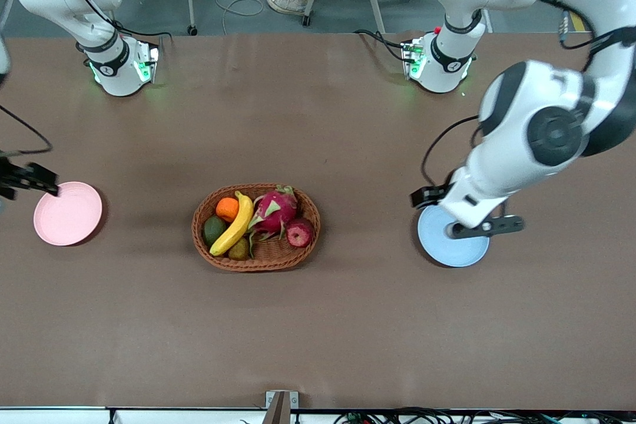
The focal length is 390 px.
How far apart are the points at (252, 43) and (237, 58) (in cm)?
8.3
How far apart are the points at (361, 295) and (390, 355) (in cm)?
16.3
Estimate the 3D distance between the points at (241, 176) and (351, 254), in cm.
39.9
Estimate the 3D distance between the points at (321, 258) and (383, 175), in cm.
32.0
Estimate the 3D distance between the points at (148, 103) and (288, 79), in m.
0.471
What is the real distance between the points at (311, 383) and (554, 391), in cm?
59.7
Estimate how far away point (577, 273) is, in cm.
105.9
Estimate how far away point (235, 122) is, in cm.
125.3
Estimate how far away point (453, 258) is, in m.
1.079
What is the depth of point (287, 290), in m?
1.062
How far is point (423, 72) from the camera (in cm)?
125.7
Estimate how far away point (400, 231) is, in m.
1.121
